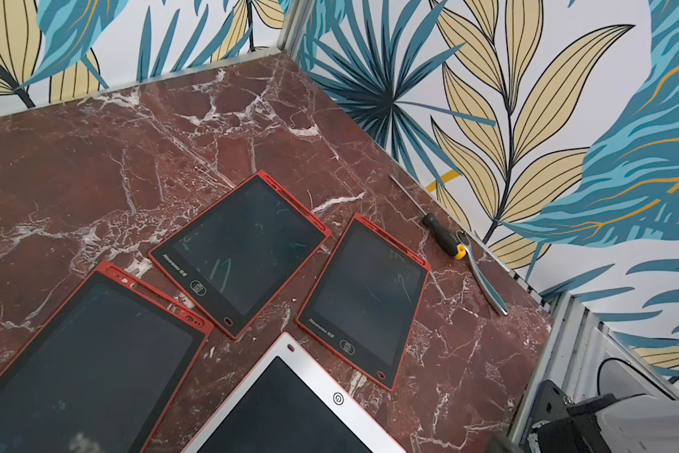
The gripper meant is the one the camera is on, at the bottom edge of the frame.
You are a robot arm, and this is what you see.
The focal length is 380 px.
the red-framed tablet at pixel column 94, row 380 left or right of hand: left
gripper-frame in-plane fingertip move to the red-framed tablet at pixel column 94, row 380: left 0.19 m / down 0.19 m
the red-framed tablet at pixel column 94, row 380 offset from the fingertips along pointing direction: 0.20 m
